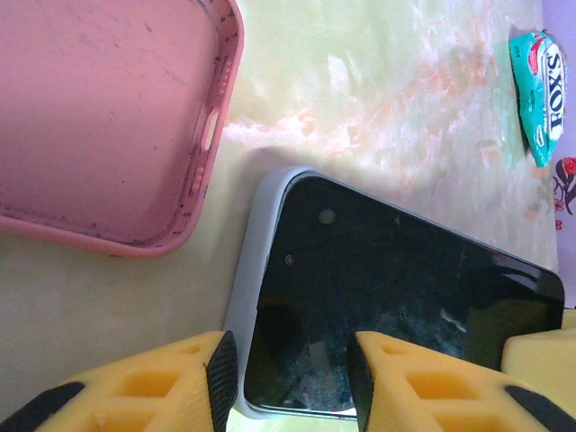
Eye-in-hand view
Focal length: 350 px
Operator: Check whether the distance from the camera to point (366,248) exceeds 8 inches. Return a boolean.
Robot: false
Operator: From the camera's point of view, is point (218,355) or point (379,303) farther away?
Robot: point (379,303)
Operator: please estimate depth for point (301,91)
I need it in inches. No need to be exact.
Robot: 5 inches
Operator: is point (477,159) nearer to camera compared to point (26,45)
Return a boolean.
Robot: false
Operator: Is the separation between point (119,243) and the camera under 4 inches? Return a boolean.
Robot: true
